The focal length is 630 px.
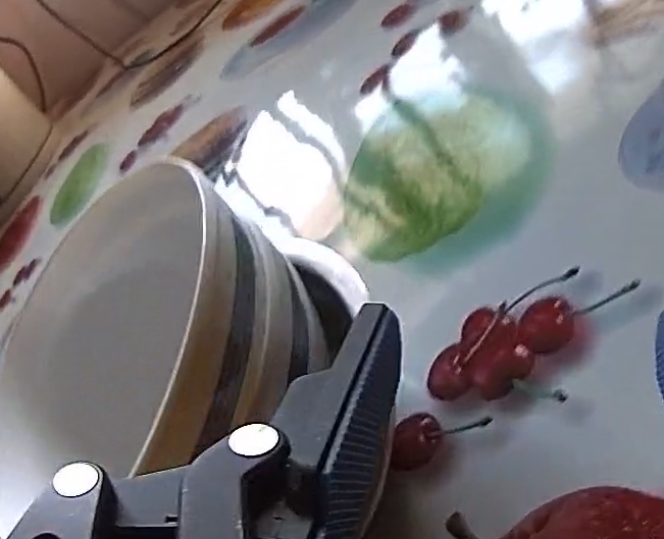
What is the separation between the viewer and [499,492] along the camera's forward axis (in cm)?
15.5

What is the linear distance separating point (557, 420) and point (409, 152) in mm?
137

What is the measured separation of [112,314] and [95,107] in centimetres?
54.3

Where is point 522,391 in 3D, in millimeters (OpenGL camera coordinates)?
(51, -35, -166)

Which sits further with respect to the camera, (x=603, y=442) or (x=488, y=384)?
(x=488, y=384)

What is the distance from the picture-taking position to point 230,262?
130 mm

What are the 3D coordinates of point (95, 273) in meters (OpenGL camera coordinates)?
(-0.073, -0.004, -0.184)

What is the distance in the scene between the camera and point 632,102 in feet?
0.627

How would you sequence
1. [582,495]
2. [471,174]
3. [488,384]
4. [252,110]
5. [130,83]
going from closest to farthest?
1. [582,495]
2. [488,384]
3. [471,174]
4. [252,110]
5. [130,83]

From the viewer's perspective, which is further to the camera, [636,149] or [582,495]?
[636,149]

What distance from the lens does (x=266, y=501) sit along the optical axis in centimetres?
8.1

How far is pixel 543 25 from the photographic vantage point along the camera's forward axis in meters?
0.244

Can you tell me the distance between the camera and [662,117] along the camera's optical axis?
18.0 centimetres

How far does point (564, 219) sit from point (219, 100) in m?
0.293

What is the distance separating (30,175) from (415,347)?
572mm

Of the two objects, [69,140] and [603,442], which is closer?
[603,442]

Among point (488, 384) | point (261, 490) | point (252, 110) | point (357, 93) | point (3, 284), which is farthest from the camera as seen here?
point (3, 284)

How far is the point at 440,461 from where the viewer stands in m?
0.172

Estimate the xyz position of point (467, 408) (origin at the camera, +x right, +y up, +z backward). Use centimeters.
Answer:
(3.7, -4.0, -17.5)

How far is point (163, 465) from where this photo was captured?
0.112m

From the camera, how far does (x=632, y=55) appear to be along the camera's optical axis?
7.95 inches

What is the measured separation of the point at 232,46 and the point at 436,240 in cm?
32.4

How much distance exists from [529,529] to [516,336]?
0.189ft
